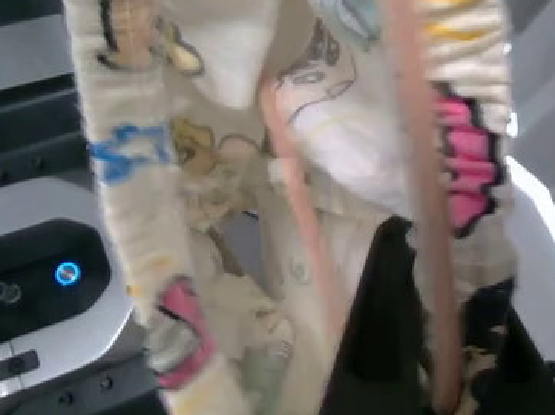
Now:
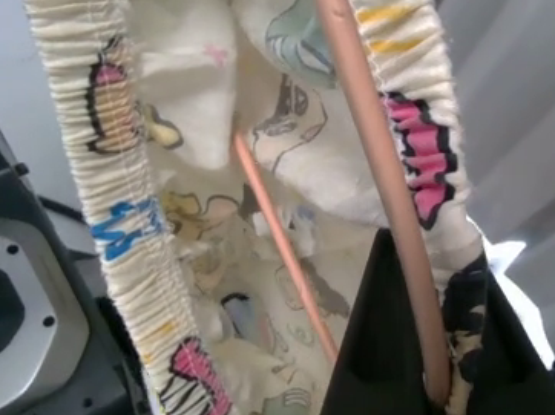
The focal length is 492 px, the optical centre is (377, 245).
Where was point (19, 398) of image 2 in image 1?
[97, 360]
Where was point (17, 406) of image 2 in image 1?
[94, 366]
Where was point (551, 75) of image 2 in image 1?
out of view
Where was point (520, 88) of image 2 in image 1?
out of view
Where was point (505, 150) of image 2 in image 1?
out of view
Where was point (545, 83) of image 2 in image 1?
out of view
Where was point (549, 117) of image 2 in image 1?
out of view
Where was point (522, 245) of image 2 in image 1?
out of view
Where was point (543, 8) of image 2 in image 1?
out of view
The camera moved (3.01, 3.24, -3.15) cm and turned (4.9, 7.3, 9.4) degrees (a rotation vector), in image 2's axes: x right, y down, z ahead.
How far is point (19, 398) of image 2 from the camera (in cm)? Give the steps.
Match in image 1: (97, 360)
Lens distortion: too large to triangulate
Estimated depth ≈ 31.0 cm
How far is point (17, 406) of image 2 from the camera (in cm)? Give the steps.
Match in image 1: (94, 366)
Lens distortion: too large to triangulate
Estimated depth ≈ 31.2 cm
